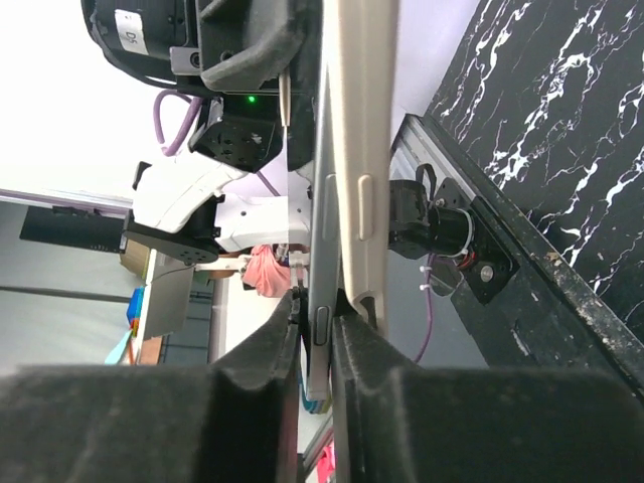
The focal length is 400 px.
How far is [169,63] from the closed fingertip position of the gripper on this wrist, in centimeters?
18.4

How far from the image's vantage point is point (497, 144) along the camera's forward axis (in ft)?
1.627

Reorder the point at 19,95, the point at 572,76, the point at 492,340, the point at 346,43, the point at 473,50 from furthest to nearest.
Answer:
1. the point at 19,95
2. the point at 473,50
3. the point at 492,340
4. the point at 572,76
5. the point at 346,43

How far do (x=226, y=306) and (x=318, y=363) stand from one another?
279.3 cm

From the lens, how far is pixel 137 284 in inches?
121.81

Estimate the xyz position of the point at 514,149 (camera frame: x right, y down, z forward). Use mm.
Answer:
(229, -114, 466)

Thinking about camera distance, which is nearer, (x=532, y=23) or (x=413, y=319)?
(x=532, y=23)

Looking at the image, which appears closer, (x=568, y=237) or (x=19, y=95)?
(x=568, y=237)

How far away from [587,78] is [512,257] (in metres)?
0.194

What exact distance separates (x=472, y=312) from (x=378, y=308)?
0.436m

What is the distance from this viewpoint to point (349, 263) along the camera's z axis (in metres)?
0.092

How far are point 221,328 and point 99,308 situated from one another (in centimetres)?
99.3

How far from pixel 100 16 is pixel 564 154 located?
16.27 inches

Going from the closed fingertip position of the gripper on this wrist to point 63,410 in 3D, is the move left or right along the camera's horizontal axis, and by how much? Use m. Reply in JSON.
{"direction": "left", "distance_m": 0.020}

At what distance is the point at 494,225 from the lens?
48.4 centimetres

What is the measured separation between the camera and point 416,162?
27.28 inches

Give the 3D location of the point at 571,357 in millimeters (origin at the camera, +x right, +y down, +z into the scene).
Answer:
(232, 105, 364)

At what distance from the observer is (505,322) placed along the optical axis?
44.3 cm

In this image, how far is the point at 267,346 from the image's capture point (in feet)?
0.297

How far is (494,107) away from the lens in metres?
0.512

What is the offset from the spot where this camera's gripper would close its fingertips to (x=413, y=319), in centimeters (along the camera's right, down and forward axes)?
(14.5, 9.8, 47.7)

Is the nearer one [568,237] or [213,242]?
[568,237]

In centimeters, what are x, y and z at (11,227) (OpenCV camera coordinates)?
(-249.6, -14.2, 312.9)

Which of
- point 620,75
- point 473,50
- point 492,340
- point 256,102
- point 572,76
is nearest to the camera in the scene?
point 256,102

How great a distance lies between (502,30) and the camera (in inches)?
20.34

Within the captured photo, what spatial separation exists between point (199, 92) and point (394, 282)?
51.4 cm

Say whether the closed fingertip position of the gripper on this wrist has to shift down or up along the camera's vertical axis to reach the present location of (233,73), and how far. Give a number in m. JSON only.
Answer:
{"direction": "up", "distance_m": 0.077}
